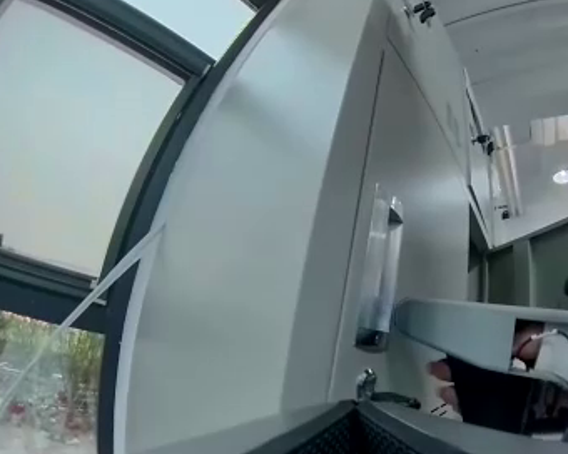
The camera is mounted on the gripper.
handle (x, y) - (x=381, y=267)
